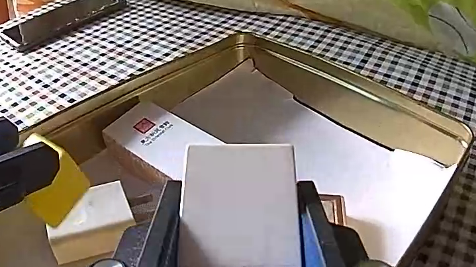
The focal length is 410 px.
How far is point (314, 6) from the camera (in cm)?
44.4
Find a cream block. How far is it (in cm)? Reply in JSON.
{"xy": [90, 221], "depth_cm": 19.1}
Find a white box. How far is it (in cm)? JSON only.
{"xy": [239, 201], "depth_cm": 10.5}
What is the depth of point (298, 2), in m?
0.449
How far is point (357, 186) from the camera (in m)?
0.246
